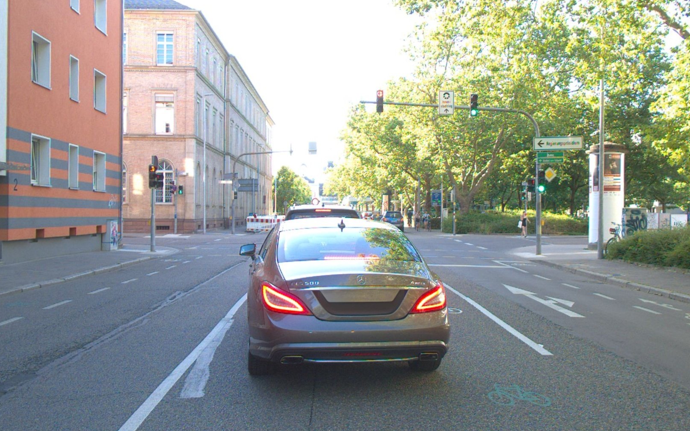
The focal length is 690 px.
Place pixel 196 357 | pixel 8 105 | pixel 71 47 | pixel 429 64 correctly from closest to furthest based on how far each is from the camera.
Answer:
pixel 196 357
pixel 8 105
pixel 71 47
pixel 429 64

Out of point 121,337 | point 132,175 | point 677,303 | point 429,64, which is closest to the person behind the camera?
point 121,337

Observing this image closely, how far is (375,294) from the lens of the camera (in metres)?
5.78

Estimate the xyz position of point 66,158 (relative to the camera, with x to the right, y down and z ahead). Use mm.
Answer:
(-8749, -1697, 21692)

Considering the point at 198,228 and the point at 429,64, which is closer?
the point at 198,228

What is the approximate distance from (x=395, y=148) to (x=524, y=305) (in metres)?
55.6

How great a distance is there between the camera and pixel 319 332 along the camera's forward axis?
5.54 metres

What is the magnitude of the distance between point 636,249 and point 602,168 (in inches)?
339

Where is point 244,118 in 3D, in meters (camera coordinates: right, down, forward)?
(-9.64, -8.87, 66.06)

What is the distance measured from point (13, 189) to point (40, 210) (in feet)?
5.67

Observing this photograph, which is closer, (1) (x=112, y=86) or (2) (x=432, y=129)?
(1) (x=112, y=86)

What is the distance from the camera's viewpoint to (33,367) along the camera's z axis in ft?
23.3

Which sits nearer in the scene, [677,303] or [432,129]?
[677,303]

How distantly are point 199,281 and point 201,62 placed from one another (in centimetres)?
3364

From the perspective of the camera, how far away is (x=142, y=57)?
4409 centimetres

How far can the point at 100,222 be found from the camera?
81.4 feet

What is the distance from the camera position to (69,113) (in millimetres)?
21863

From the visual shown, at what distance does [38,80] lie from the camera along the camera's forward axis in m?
20.4

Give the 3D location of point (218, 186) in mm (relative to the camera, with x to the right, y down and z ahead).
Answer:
(-9847, -2194, 53668)

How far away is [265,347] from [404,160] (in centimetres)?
6449

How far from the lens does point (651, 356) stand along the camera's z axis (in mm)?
7615

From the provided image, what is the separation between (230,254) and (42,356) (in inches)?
692

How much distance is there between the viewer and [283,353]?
18.4 feet
